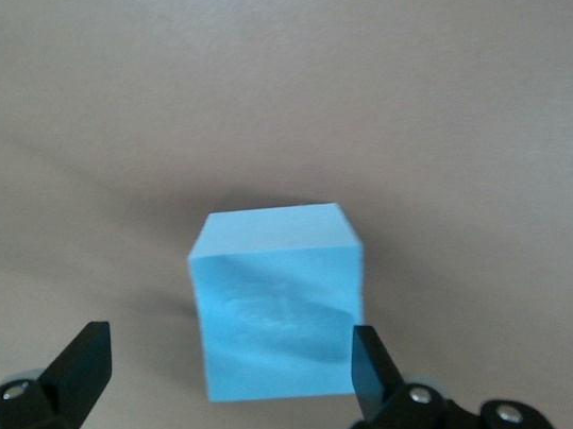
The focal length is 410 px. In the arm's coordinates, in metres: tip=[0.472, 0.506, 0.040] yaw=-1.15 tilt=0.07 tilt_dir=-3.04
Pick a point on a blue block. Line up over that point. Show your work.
Blue block: pixel (276, 272)
Spot straight below the gripper: (234, 332)
Gap right in the image ≈ 0.016 m
Gap up in the image ≈ 0.031 m
Image right, in the arm's axes = (cos(yaw), sin(yaw)) = (cos(-1.15), sin(-1.15)) = (0.408, -0.913)
Image up, in the arm's axes = (-sin(yaw), cos(yaw)) = (0.913, 0.408)
Move = gap right × image right + gap up × image up = 0.016 × (0.408, -0.913) + 0.031 × (0.913, 0.408) = (0.035, -0.002) m
Goal = tip + move = (0.472, 0.506) + (0.035, -0.002) = (0.507, 0.504) m
Length of the move = √(0.035² + (-0.002)²) = 0.035 m
Lined up before the move (within 0.02 m)? 0.035 ≥ 0.02, so no
